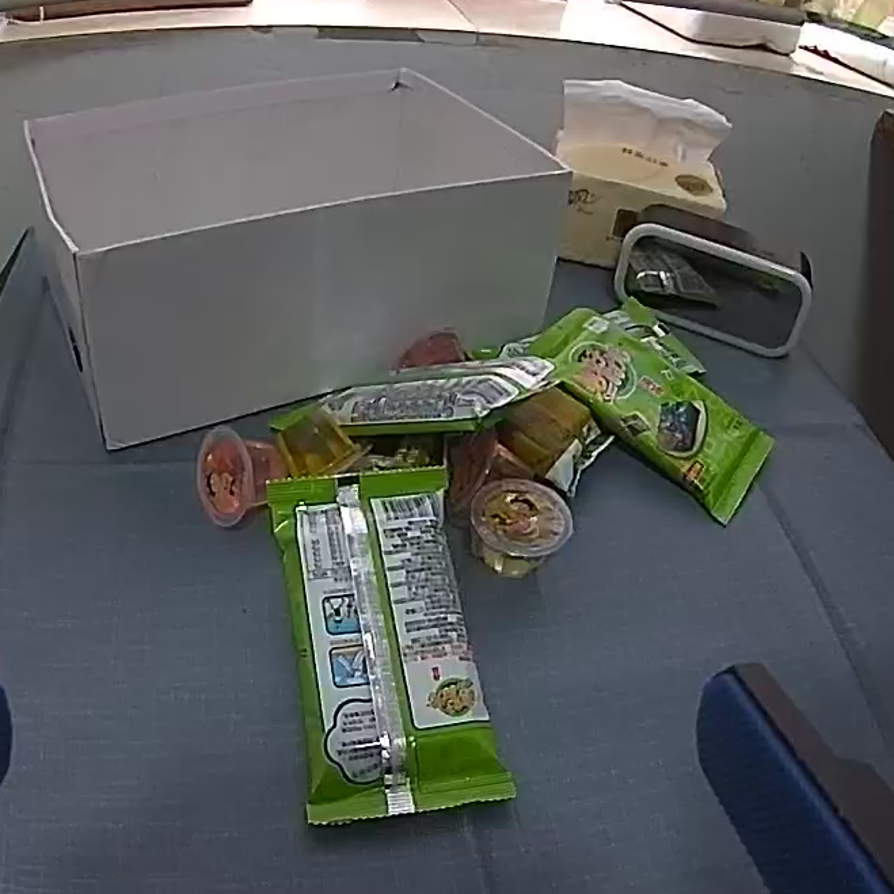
> In the image, should the slim green packet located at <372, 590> move up or down to reach the white box located at <251, 247>?
up
> Would a 150 millimetres gap between the fingers be too small for the slim green packet?
no
